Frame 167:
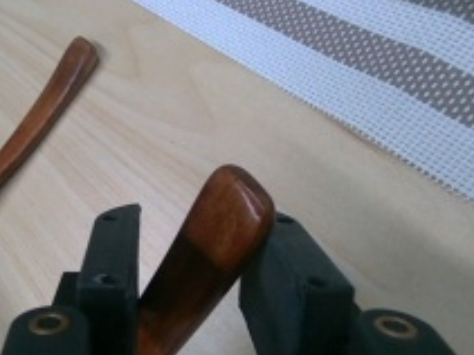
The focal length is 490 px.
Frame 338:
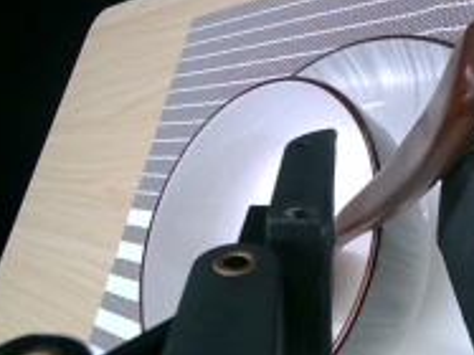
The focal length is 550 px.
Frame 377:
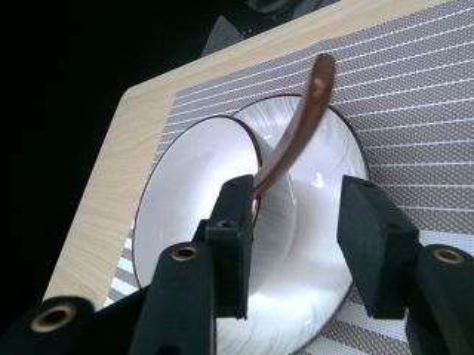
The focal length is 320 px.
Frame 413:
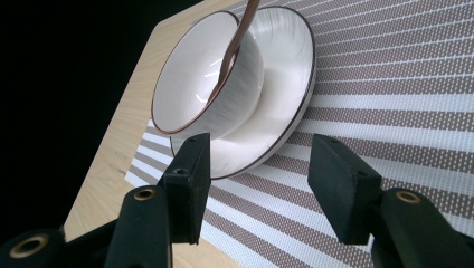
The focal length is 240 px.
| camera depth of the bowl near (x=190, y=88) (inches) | 10 |
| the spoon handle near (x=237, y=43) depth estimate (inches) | 6 |
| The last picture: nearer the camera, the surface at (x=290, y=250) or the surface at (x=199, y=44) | surface at (x=290, y=250) |
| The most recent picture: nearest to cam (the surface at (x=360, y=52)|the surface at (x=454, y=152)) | surface at (x=454, y=152) |
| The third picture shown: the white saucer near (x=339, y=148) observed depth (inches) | 8 |
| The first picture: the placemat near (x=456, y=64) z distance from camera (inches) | 6 |
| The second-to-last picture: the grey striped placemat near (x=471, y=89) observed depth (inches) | 7 |
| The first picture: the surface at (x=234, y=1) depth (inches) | 7 |
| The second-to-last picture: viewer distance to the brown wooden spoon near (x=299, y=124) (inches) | 3 |
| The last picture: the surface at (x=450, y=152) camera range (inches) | 5 |
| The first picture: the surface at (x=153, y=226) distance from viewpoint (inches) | 6 |
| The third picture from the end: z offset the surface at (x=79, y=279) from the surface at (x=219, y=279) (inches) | 14 |
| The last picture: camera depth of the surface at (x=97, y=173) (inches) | 19 |
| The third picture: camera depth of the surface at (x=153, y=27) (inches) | 48 |
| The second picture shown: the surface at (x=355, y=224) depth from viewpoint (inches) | 6 |
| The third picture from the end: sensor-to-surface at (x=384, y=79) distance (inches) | 9 |
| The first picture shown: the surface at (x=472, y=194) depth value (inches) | 5 |
